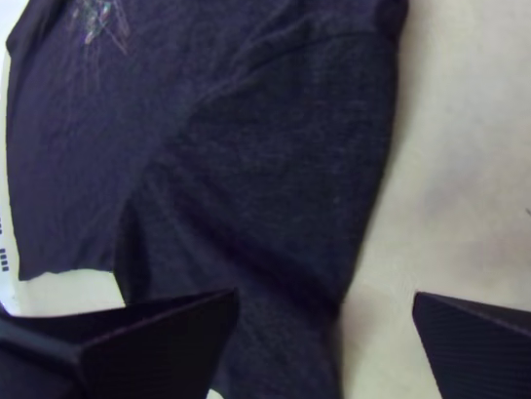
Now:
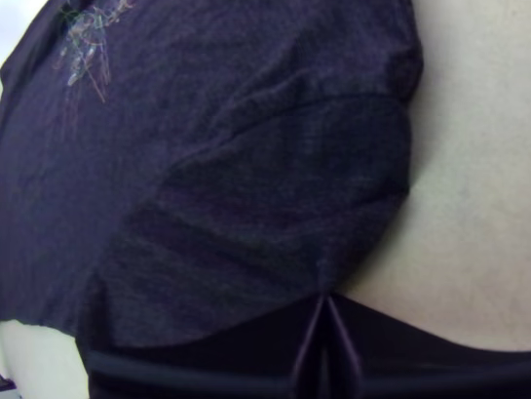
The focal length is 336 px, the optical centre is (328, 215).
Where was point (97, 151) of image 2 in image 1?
[124, 97]
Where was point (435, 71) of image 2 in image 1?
[422, 9]
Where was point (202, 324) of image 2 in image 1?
[232, 233]
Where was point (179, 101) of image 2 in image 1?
[200, 45]
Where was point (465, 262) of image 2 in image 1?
[451, 166]
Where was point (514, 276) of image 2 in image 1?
[493, 179]
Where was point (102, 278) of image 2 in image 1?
[138, 208]
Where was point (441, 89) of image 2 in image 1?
[428, 24]
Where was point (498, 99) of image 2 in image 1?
[477, 32]
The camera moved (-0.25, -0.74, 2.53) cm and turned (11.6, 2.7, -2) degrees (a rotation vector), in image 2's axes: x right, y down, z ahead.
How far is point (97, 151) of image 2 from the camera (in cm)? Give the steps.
Match in image 1: (124, 97)
Lens distortion: too large to triangulate
Depth ≈ 18.4 cm
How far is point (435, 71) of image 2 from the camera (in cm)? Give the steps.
Match in image 1: (422, 9)
Lens distortion: too large to triangulate
Depth ≈ 11.0 cm
